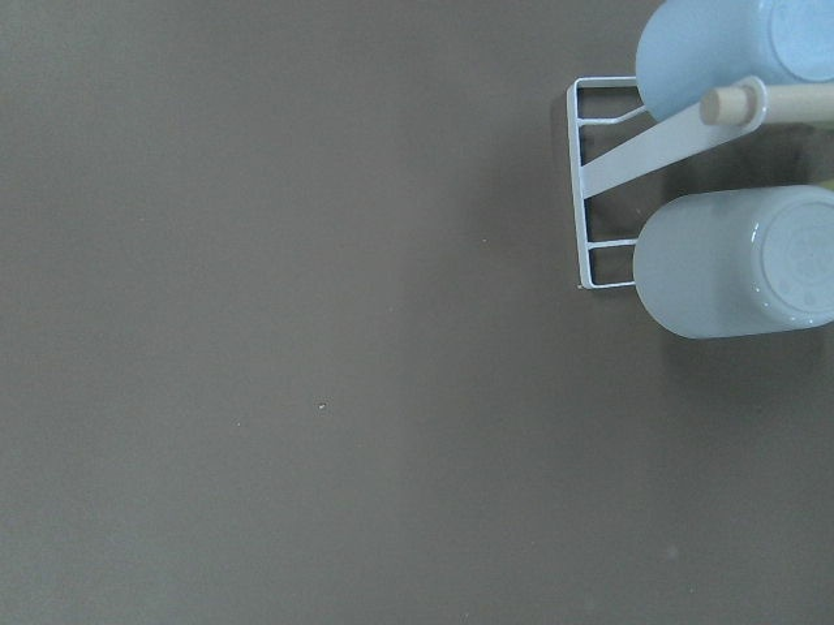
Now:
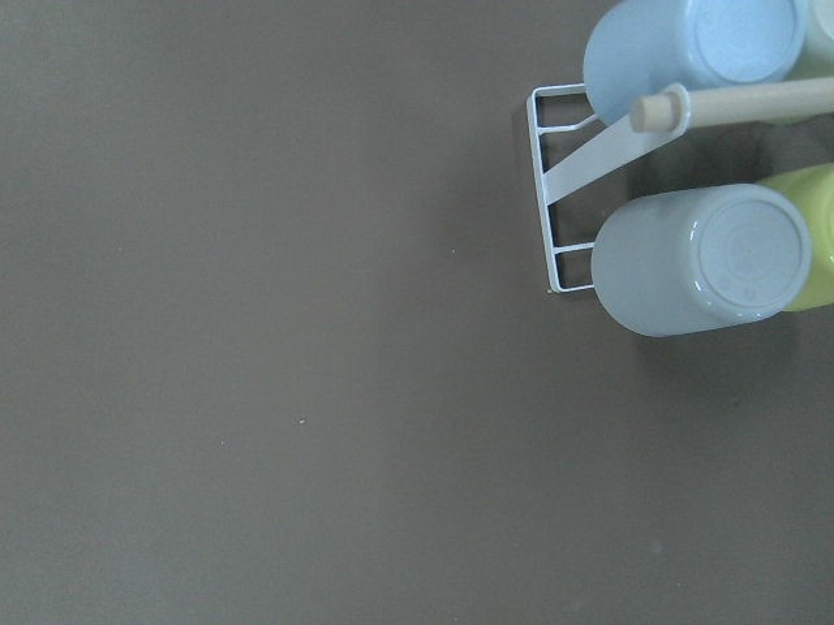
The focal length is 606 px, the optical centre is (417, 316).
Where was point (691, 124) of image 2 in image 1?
[765, 119]
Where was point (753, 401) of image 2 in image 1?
[777, 409]
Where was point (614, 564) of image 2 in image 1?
[629, 567]
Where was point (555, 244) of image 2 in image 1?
[589, 239]
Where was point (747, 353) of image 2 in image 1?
[773, 360]
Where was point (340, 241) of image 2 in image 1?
[370, 225]
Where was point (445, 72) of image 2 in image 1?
[485, 57]
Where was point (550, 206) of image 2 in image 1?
[586, 200]
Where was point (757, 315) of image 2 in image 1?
[810, 322]
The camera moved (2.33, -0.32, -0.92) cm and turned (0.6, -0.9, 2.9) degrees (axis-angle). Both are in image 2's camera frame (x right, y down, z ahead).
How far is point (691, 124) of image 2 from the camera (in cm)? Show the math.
Same point in image 1: (765, 119)
Lens distortion: small
With the camera's turn undone = (765, 119) rotated by (-0.6, 0.9, -2.9) degrees = (766, 107)
Parallax in x = 766 - 691 = 75 px
Pixels from centre = 766 - 417 = 349 px
Depth = (focal length × move right - pixels from centre × move ahead) / parallax = (606 × 2.33 - 349 × (-0.92)) / 75 = (1411.98 - (-321.08)) / 75 = 1733.06 / 75 = 23.1 cm
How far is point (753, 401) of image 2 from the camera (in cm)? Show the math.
Same point in image 1: (777, 409)
Lens distortion: small
With the camera's turn undone = (777, 409) rotated by (-0.6, 0.9, -2.9) degrees = (795, 398)
Parallax in x = 795 - 753 = 42 px
Pixels from centre = 795 - 417 = 378 px
Depth = (focal length × move right - pixels from centre × move ahead) / parallax = (606 × 2.33 - 378 × (-0.92)) / 42 = (1411.98 - (-347.76)) / 42 = 1759.74 / 42 = 41.9 cm
